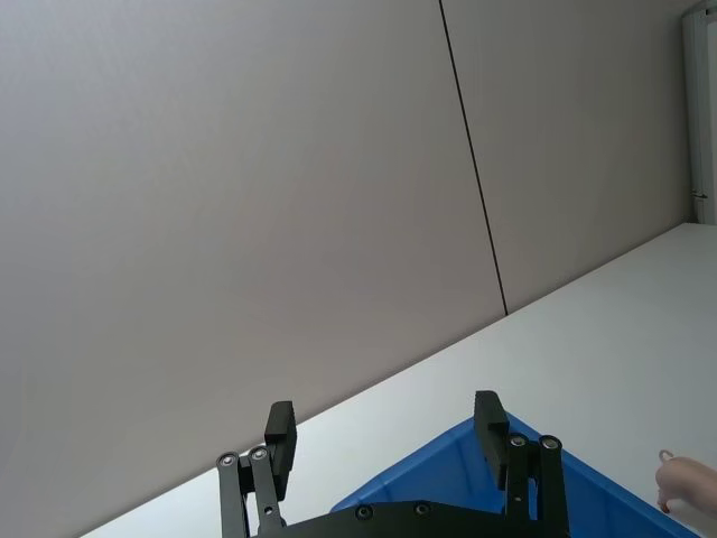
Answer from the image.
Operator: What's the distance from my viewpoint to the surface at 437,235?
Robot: I'd say 626 millimetres.
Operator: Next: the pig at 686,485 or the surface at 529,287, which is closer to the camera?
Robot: The nearer one is the pig at 686,485.
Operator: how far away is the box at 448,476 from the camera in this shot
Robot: Close to 381 millimetres.
